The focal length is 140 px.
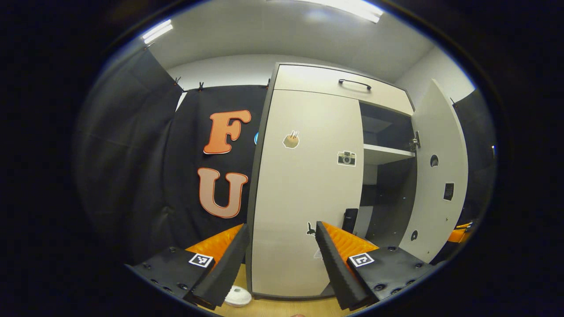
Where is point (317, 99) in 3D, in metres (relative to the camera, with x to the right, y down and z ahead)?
(0.097, -0.190, 0.350)

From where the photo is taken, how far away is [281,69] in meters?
0.388

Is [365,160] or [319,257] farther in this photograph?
[365,160]

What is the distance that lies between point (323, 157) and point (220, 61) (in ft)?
5.798

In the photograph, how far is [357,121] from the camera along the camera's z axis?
1.083ft

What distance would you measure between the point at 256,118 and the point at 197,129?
1.263 feet

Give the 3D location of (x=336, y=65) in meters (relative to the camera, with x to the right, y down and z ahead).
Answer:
(0.747, -1.465, 1.403)

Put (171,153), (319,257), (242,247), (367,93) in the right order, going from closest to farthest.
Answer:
(242,247) → (319,257) → (367,93) → (171,153)

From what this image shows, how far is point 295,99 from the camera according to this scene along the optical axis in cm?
35.3

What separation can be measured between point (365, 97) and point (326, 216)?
0.409 metres

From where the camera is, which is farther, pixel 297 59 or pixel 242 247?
pixel 297 59

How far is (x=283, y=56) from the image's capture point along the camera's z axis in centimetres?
130.0

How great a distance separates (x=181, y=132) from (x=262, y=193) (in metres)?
0.759

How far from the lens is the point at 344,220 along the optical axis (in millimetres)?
258

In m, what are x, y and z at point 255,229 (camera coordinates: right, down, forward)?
(-0.063, 0.187, 0.291)

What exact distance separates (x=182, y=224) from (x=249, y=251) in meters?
0.684

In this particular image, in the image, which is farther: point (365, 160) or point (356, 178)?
point (365, 160)

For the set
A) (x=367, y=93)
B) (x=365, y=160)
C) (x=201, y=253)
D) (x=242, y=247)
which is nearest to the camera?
(x=201, y=253)

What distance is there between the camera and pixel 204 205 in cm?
68.9

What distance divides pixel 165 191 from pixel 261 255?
730 millimetres

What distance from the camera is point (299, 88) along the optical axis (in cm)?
36.2

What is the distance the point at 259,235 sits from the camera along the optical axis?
0.946 ft

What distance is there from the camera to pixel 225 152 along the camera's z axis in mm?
721
